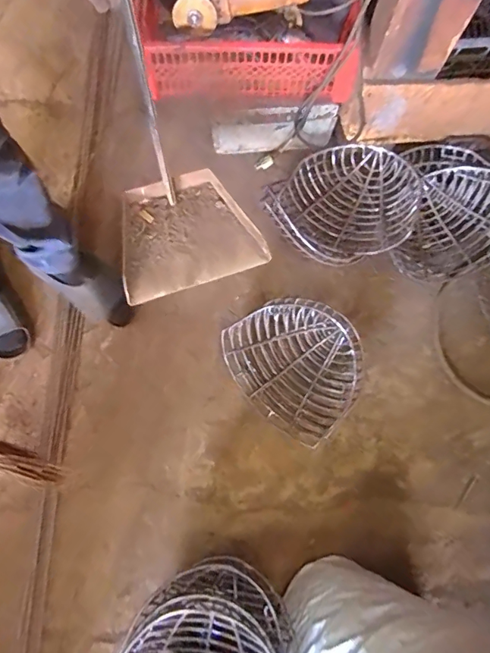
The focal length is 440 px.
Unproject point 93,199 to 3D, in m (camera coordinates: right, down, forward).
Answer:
(-0.369, -0.311, 1.040)

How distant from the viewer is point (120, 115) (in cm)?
105.2

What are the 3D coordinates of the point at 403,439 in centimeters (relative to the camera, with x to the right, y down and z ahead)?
(32.4, 22.9, 93.9)

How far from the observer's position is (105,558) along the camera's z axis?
2.875 feet

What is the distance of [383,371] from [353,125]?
526 mm

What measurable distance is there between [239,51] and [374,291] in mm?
572

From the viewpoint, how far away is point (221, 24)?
0.799 meters

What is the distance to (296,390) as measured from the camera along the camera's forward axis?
94.1 cm

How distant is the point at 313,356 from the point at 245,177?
1.506 feet

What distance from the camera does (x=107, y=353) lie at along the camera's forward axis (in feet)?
3.130

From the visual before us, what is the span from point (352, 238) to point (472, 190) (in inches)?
11.22

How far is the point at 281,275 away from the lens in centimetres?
101.0

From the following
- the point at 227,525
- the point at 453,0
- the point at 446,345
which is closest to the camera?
the point at 453,0

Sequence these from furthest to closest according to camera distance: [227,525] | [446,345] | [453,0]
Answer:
[446,345] > [227,525] > [453,0]

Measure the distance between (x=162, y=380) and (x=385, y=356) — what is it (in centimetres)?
48.7

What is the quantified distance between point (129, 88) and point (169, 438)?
848 millimetres

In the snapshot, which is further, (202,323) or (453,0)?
(202,323)

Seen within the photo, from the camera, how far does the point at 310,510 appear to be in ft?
2.963

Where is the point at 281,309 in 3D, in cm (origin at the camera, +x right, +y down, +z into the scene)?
(7.4, -3.8, 90.9)

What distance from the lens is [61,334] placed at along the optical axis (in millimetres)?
955

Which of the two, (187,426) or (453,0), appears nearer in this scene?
(453,0)

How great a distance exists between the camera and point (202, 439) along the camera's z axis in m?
0.928
